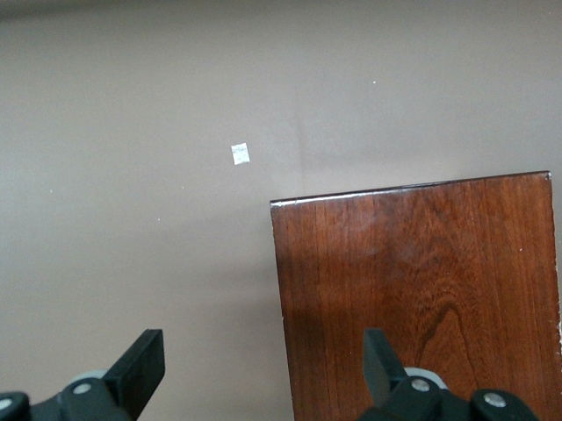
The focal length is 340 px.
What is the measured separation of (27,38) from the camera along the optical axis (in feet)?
1.753

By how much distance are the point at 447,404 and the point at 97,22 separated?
65.1cm

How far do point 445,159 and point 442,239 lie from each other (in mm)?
245

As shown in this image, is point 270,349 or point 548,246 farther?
point 270,349

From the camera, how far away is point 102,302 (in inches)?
21.76

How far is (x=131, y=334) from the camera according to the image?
55.3 centimetres

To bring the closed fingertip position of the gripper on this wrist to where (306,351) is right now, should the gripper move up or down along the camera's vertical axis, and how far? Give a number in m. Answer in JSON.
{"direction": "down", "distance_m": 0.069}

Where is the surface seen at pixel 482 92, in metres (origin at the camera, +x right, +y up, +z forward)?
(0.295, 0.181, 0.501)

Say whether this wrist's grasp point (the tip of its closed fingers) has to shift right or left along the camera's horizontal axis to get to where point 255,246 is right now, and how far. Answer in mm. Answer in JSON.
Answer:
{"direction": "left", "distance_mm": 33}

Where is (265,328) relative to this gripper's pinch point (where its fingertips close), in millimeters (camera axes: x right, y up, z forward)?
(-18, -120, 376)

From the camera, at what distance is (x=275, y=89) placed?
51.8 centimetres

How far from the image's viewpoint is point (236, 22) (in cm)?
51.5

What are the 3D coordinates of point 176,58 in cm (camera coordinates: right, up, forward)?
(-16.7, 24.2, 52.3)

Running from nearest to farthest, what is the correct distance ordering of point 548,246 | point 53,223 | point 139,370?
point 139,370 < point 548,246 < point 53,223

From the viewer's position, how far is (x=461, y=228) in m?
0.311

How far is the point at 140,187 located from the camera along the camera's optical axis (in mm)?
538

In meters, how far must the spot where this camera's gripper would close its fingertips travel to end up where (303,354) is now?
0.179

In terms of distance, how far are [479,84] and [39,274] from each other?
755 millimetres

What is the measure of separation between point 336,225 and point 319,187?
0.703 ft

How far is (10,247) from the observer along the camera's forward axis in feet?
1.828

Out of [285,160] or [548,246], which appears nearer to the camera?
[548,246]

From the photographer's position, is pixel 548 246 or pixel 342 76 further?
pixel 342 76

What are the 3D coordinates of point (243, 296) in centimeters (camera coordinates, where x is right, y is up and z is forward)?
(-6.3, -13.1, 53.9)

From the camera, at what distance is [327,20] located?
0.507 meters

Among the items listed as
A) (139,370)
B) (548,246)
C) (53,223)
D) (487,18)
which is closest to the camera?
(139,370)

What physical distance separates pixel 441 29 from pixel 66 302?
28.63 inches

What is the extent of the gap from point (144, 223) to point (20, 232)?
0.695ft
